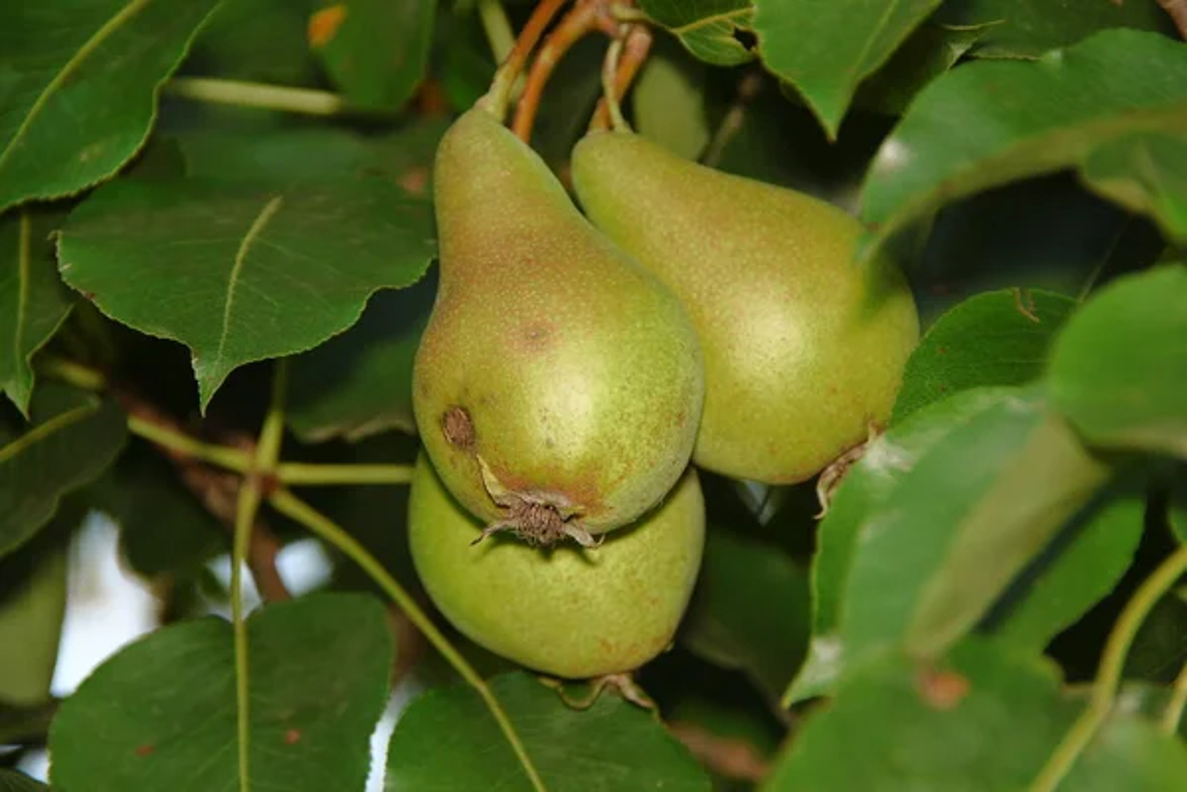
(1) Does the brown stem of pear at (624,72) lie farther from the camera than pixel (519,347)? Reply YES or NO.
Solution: YES.
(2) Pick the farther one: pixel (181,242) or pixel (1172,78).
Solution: Pixel (181,242).
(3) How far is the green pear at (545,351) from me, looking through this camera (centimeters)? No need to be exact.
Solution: About 49 cm.
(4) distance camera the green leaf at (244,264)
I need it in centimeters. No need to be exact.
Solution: About 55 cm.
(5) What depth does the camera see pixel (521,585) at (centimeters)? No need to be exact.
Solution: About 54 cm.
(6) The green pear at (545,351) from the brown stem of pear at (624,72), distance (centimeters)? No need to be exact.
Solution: About 11 cm.
